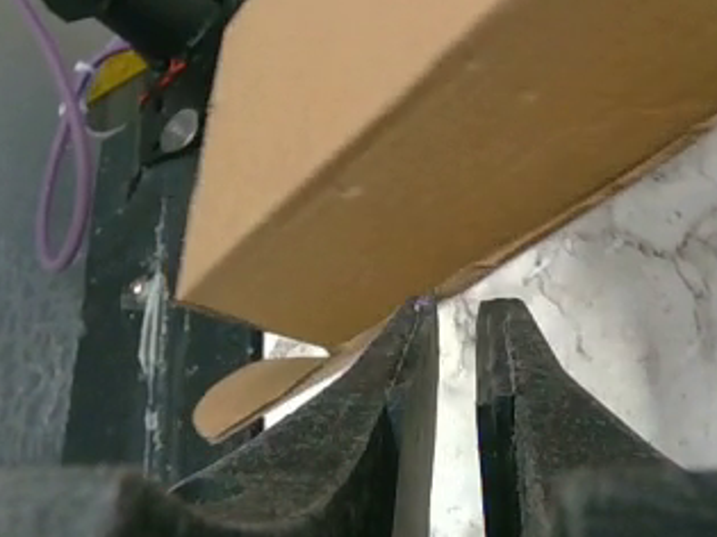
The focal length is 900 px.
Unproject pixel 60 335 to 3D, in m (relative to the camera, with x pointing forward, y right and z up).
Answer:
(0.549, -0.168, -0.037)

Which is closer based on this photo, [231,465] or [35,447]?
[231,465]

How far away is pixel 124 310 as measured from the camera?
1.709ft

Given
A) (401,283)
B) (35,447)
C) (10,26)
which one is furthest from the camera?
(10,26)

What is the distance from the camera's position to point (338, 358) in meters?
0.232

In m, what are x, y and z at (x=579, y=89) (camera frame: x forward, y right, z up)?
(0.143, 0.036, 0.029)

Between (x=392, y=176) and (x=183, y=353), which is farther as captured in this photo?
(x=183, y=353)

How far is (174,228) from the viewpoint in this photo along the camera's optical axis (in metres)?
0.528

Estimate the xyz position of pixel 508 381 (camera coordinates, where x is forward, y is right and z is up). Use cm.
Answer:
(10.2, 1.7, -1.3)

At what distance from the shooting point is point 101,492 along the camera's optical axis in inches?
1.43

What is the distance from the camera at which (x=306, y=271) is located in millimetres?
197

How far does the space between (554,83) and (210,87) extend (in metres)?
0.436

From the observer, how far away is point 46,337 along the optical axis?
0.556m

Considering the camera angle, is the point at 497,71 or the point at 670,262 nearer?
the point at 497,71

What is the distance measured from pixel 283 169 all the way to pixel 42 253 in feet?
1.437

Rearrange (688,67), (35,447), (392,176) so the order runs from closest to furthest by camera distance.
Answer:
(688,67)
(392,176)
(35,447)

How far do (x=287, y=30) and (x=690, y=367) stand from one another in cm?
19.0

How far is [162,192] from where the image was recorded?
21.52 inches

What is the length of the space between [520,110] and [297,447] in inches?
3.24

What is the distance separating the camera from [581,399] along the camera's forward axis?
0.096 m

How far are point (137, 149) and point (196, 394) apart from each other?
0.190m

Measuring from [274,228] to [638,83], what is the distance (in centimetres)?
8.0

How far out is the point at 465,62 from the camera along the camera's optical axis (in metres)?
0.141
